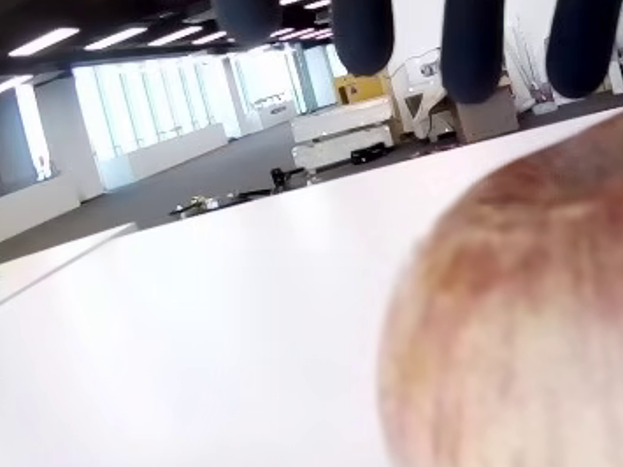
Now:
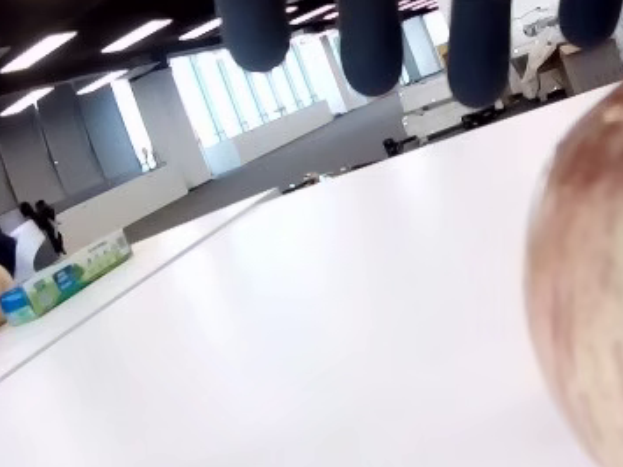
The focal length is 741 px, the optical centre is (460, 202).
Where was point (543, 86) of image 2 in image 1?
[434, 127]
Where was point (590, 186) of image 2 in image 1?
moved
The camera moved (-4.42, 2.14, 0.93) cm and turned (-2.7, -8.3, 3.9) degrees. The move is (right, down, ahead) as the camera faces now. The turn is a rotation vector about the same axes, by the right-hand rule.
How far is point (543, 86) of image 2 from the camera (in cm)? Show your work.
Match in image 1: (434, 127)
Lens distortion: small
Without the rotation = (434, 127) rotated by (2.7, 8.3, -3.9) degrees = (535, 89)
Parallax in x = 535 − 543 = -8 px, too small to triangulate
Depth by eye ≈ 540.7 cm
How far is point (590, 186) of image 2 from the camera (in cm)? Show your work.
Match in image 1: it moved, so can't triangulate
Depth by eye ≈ 8.4 cm
